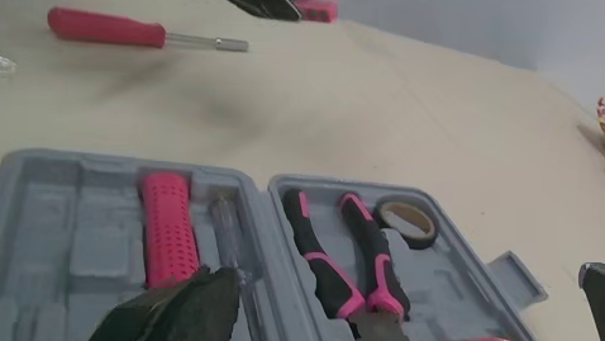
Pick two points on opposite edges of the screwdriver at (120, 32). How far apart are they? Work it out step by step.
True size ≈ 16.9 cm
Opposite edges: (48, 21), (246, 51)
Apparent size = √((246 − 48)² + (51 − 21)²) = 200 px
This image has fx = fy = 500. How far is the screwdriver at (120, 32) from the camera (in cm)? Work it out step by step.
Distance = focal length × true size ÷ apparent size = 500 × 16.9 ÷ 200 = 42.2 cm
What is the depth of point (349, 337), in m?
0.224
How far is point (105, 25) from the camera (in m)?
0.403
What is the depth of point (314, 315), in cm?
22.7
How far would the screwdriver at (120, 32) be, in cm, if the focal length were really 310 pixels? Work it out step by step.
Distance = focal length × true size ÷ apparent size = 310 × 16.9 ÷ 200 = 26.2 cm
